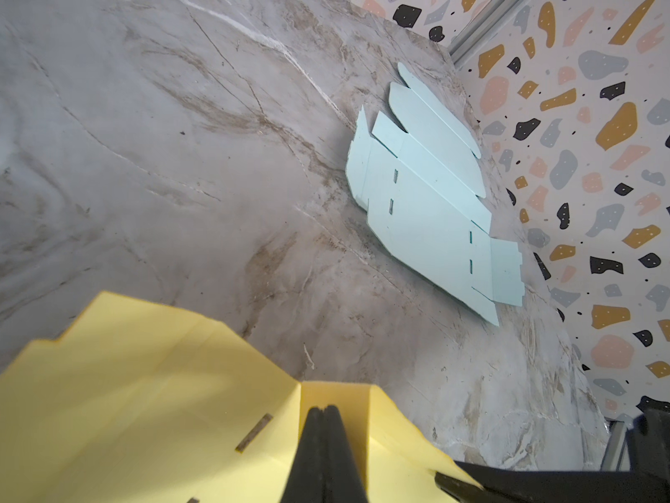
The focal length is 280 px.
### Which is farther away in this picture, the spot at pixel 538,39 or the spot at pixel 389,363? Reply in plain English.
The spot at pixel 538,39, I'd say.

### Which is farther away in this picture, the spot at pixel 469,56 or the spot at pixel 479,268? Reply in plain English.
The spot at pixel 469,56, I'd say.

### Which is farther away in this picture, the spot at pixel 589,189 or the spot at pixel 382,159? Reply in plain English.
The spot at pixel 589,189, I'd say.

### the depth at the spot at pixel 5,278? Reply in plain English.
About 13.1 centimeters.

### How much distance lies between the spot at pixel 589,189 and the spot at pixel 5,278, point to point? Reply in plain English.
72.0 centimeters or so.

